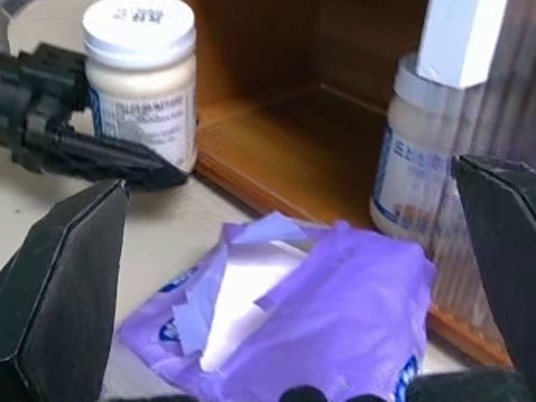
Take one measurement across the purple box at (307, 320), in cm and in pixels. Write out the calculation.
True size ~ 9.6 cm
Edges: (148, 300), (425, 336)
Size in pixels = sqrt((425 - 148)**2 + (336 - 300)**2) = 279 px
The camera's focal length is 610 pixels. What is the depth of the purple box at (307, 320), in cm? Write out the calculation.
Distance = focal length * true size / size in pixels = 610 * 9.6 / 279 = 21.0 cm
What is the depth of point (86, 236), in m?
0.091
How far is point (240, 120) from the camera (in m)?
0.430
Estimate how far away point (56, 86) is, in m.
0.306
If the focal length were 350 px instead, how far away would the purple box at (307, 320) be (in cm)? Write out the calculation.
Distance = focal length * true size / size in pixels = 350 * 9.6 / 279 = 12.0 cm
